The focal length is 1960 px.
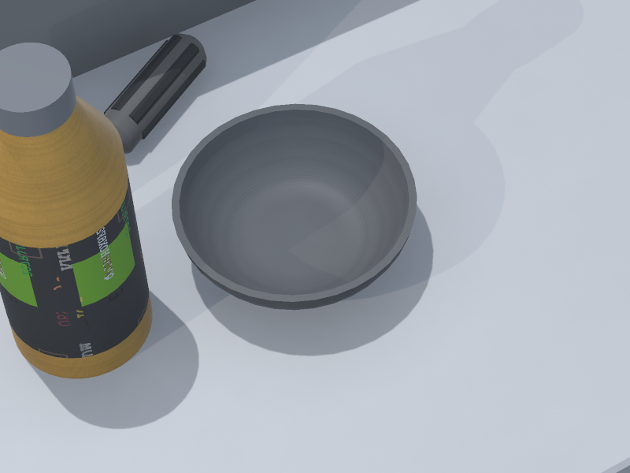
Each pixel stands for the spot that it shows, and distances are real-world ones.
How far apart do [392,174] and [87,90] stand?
5.68 inches

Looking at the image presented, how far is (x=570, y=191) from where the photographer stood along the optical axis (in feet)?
2.60

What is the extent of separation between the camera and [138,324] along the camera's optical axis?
0.74 m

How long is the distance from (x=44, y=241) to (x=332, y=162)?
157 mm

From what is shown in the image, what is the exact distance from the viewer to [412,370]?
0.75 m

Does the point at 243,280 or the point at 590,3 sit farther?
the point at 590,3

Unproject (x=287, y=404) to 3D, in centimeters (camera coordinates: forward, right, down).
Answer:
(74.0, -1.0, 6.3)

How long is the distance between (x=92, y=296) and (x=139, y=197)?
9.9cm

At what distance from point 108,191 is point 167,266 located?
0.359ft

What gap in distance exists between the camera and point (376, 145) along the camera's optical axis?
2.558 ft

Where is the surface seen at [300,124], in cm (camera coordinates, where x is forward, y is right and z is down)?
(79.0, -0.6, -4.5)

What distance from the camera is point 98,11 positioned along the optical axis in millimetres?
814

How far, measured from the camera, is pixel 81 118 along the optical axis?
2.175 feet

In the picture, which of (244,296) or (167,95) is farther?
(167,95)

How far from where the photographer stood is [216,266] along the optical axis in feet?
2.50

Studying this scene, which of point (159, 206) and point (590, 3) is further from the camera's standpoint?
point (590, 3)

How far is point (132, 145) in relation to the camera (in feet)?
2.63
